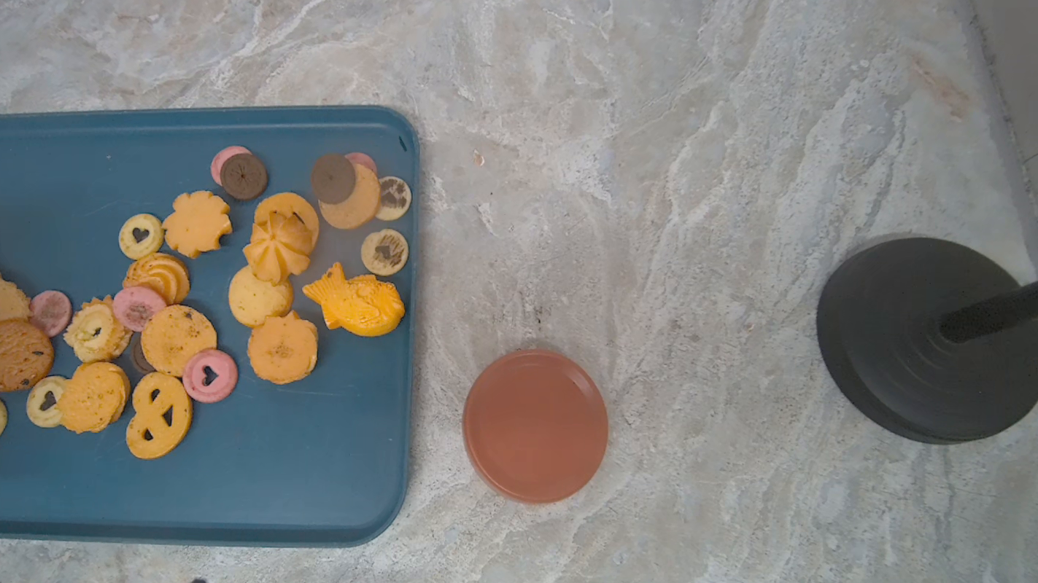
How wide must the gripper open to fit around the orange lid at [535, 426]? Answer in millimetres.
83 mm
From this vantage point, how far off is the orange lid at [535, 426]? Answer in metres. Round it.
0.28 m
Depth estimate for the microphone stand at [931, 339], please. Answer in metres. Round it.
0.28 m
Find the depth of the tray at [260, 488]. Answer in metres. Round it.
0.30 m
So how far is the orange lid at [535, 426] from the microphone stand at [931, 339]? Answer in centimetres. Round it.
23 cm
